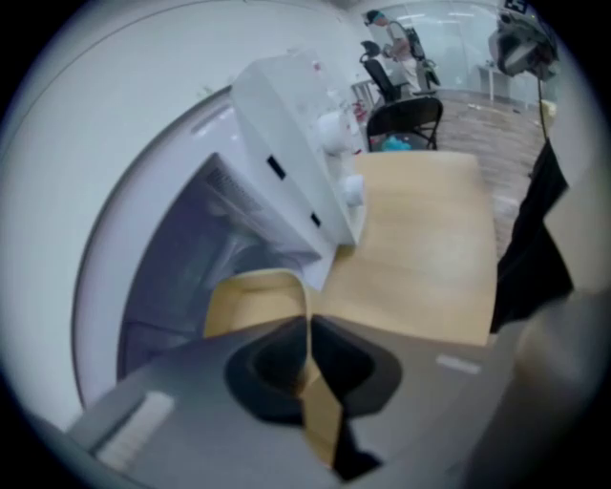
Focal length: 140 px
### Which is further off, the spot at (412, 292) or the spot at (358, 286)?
The spot at (358, 286).

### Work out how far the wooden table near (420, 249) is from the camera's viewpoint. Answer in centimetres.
Roughly 18.0 cm.

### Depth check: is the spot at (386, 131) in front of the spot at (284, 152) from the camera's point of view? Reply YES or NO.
NO.

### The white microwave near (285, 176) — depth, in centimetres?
Roughly 13.2 cm.

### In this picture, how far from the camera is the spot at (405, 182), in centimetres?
Roughly 24.4 cm.

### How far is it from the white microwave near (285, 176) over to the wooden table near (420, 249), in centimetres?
Roughly 20.7 cm.

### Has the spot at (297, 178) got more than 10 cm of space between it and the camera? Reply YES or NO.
YES.

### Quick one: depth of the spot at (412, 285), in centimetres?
Roughly 16.5 cm.

